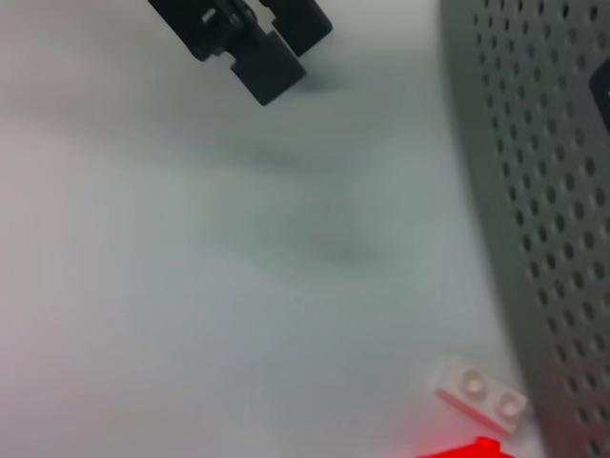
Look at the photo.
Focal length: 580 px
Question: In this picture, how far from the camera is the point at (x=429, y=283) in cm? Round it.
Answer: about 25 centimetres

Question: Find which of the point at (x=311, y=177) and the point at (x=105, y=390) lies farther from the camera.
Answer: the point at (x=311, y=177)

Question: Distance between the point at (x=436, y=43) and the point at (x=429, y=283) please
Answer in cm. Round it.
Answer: about 12 centimetres

